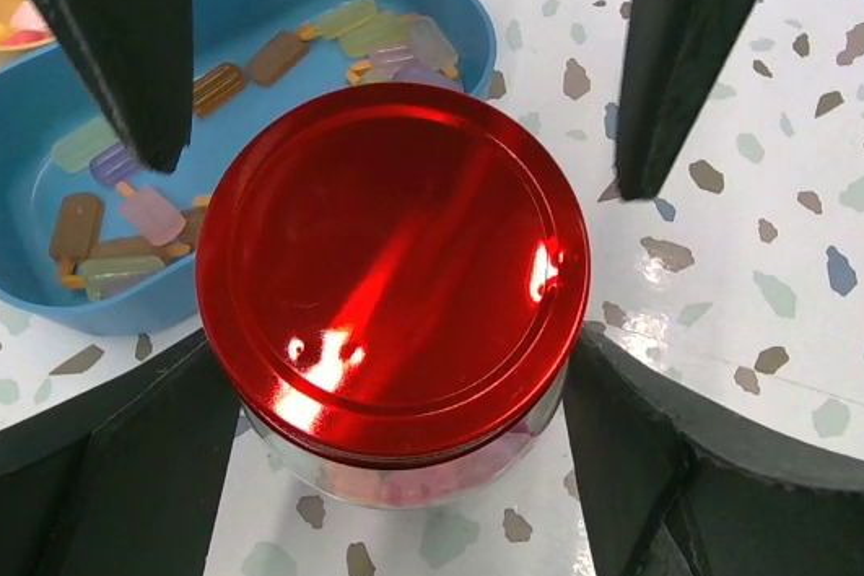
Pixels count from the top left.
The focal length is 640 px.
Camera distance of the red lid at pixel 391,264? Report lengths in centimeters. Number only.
9.8
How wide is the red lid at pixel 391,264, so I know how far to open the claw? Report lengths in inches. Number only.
2.4
